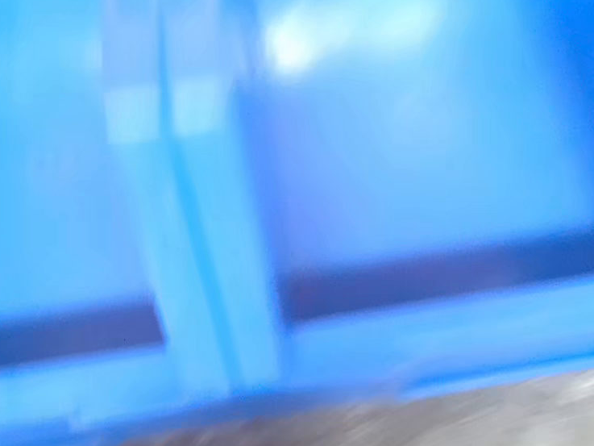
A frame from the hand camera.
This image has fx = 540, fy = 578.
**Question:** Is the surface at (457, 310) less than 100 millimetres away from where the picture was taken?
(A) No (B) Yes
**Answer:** A

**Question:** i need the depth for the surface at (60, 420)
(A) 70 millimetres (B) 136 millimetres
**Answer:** B

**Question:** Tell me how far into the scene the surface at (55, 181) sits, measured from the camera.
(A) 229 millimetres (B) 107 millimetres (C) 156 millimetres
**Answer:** A

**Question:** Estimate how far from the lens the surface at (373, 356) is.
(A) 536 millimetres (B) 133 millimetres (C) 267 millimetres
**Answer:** B

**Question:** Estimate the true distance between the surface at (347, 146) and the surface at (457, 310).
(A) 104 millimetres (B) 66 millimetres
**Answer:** A

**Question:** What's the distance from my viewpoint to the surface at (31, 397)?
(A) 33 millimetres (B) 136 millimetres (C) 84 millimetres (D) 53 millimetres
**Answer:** B

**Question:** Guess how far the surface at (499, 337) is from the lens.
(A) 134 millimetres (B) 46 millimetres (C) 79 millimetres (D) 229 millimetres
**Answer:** A

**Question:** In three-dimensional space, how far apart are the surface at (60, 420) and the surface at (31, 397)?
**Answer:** 9 millimetres.

